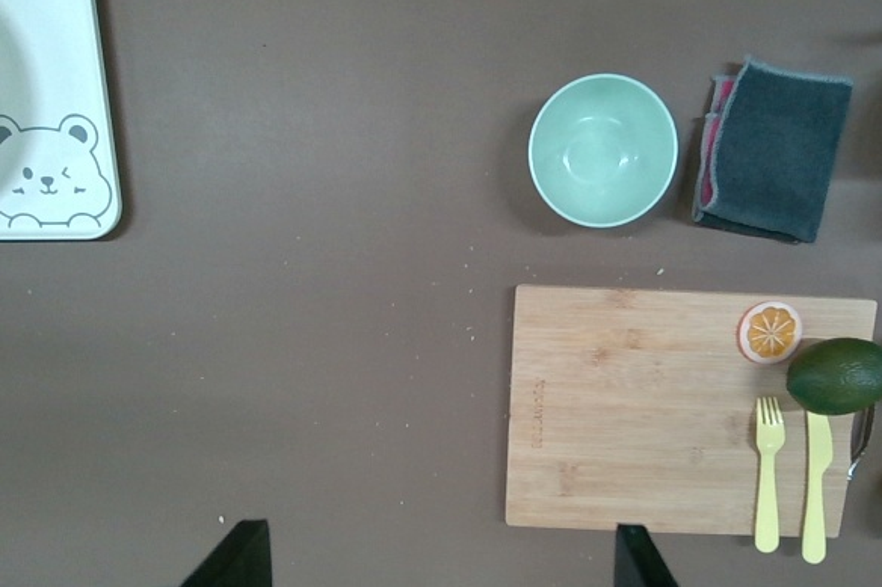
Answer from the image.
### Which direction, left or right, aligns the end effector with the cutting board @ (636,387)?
Right

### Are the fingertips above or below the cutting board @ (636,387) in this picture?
Below

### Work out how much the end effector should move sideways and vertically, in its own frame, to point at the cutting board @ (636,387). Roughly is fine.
Right by 15 centimeters / down by 4 centimeters

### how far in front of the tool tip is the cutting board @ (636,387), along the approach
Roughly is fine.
Roughly 37 centimeters

